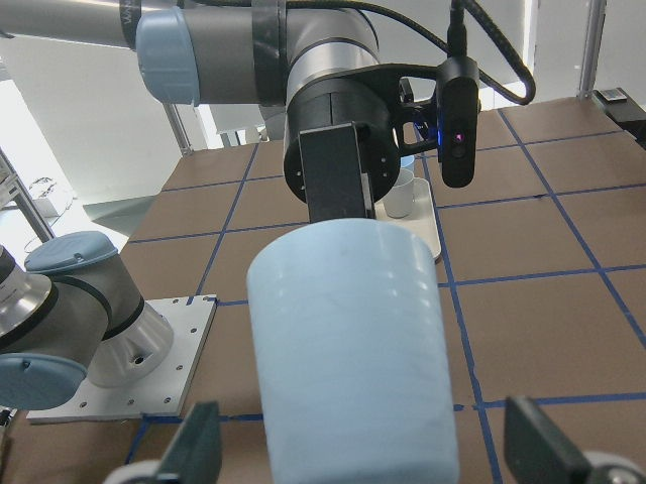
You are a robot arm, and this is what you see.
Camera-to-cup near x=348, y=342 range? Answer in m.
0.147 m
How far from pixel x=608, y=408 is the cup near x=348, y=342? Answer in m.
0.582 m
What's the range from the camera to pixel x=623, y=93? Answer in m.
1.276 m
